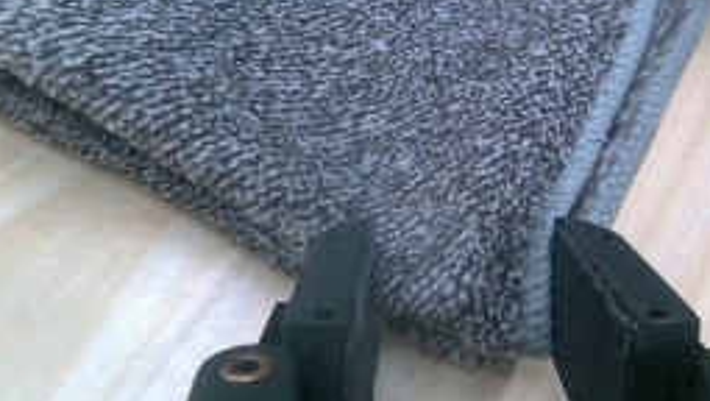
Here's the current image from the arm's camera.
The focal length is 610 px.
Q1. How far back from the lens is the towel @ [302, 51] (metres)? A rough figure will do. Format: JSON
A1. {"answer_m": 0.12}

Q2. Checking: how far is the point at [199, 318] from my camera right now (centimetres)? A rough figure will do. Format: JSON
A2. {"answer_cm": 11}

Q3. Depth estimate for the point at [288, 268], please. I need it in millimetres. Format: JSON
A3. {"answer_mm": 105}

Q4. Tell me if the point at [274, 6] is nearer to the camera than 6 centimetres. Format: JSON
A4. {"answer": false}

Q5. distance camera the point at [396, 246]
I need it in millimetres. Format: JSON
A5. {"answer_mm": 96}

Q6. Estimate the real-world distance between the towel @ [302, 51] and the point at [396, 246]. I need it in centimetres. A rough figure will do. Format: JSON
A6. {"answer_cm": 5}

